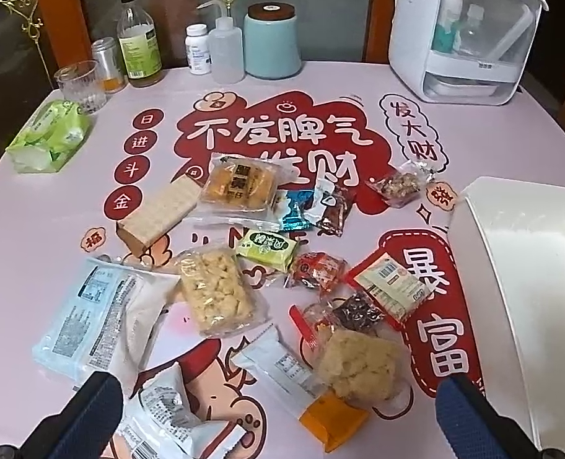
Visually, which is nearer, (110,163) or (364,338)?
(364,338)

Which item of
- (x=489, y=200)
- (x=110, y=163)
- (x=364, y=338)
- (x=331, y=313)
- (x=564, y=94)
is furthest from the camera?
(x=564, y=94)

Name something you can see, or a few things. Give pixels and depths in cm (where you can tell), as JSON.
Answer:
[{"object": "pale blue packet", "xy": [98, 320], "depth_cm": 34.7}, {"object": "puffed cake", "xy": [362, 367], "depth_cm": 32.0}, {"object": "empty white bin", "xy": [557, 283], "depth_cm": 41.0}, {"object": "white-and-red packet", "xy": [179, 444], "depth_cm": 26.1}, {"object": "green tissue pack", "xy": [49, 137], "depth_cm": 54.3}, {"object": "glass", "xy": [81, 85]}]

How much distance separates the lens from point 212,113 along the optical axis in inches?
24.72

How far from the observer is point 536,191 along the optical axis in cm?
41.1

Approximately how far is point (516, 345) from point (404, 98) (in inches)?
21.12

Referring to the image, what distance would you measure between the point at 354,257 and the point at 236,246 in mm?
138

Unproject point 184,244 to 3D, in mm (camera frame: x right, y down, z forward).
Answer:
(-116, 17, 445)

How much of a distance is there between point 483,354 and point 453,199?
239 millimetres

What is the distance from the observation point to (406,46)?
24.90 inches

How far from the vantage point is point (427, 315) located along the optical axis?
15.29 inches

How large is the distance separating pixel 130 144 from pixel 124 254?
230 mm

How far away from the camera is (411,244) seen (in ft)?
1.48

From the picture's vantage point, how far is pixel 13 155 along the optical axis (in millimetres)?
513

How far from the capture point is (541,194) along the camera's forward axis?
41.4 cm

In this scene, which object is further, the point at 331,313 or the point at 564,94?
the point at 564,94

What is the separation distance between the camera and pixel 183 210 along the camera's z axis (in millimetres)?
463

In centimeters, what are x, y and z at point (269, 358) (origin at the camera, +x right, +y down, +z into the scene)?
(-1.2, 11.9, 33.7)
